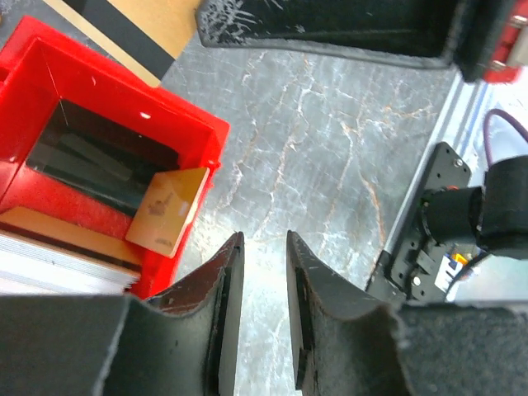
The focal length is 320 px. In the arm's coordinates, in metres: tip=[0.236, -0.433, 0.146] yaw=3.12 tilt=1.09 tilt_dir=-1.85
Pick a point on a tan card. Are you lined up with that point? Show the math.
Tan card: at (169, 210)
Going straight down, the gripper lands at: (197, 247)
Offset right in the image ≈ -0.033 m
Offset up in the image ≈ 0.020 m
Image right, in the arm's axes = (cos(yaw), sin(yaw)) = (cos(3.12), sin(3.12)) = (-1.000, 0.022)
Image up, in the arm's axes = (-sin(yaw), cos(yaw)) = (-0.022, -1.000)
Move = offset right * image right + offset up * image up = -0.033 * (-1.000, 0.022) + 0.020 * (-0.022, -1.000) = (0.033, -0.021) m
Goal = tip + move = (0.236, -0.433) + (0.033, -0.021) = (0.269, -0.454) m
Length of the move = sqrt(0.033^2 + (-0.021)^2) = 0.039 m
Lined up (within 0.02 m)? 0.039 >= 0.02, so no
